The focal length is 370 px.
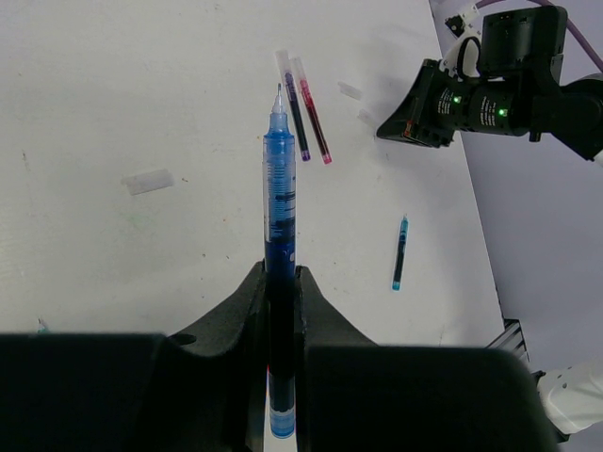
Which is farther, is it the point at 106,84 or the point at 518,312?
the point at 518,312

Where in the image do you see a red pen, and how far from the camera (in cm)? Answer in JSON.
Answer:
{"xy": [316, 127], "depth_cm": 48.1}

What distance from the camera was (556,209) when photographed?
2.279 feet

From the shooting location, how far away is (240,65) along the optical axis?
1.386 ft

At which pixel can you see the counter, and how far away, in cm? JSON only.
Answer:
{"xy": [95, 76], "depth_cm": 32.0}

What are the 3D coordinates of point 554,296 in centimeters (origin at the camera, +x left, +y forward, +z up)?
(-50.3, 72.2, -13.4)

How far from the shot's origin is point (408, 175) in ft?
1.987

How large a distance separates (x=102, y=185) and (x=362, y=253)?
1.072 feet

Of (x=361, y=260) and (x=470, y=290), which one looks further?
(x=470, y=290)

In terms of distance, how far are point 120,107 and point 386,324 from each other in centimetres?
41.8

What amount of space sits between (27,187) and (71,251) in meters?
0.057

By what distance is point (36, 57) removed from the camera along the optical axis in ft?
0.965

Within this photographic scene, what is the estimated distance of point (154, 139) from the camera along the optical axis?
13.63 inches

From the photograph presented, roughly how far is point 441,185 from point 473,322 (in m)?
0.256

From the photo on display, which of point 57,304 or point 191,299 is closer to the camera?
point 57,304

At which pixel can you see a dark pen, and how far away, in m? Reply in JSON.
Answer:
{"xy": [297, 117], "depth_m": 0.459}

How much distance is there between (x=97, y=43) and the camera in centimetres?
32.6

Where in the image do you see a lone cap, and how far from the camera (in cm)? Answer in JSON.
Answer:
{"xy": [149, 182], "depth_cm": 33.7}

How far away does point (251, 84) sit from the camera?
1.402 ft

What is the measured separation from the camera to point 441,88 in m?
0.445

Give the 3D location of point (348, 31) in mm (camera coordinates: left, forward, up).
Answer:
(-73, 561, 302)

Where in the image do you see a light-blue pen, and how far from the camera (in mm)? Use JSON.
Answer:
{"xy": [400, 252], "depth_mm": 554}

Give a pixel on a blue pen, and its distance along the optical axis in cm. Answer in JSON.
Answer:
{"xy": [280, 208], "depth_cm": 10.8}
